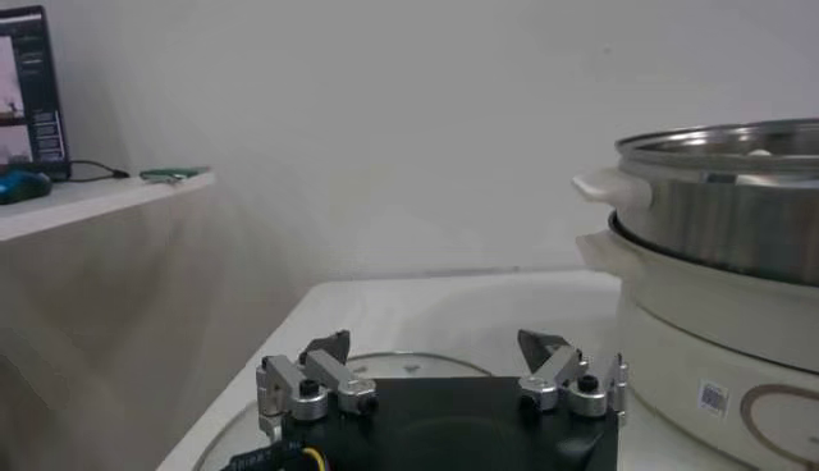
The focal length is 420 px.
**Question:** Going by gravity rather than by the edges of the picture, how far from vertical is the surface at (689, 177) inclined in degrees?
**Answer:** 5

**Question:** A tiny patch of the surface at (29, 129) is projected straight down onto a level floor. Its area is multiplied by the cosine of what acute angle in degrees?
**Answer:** 75

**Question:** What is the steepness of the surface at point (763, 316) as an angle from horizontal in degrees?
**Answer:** 86

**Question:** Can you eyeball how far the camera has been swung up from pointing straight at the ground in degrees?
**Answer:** 74

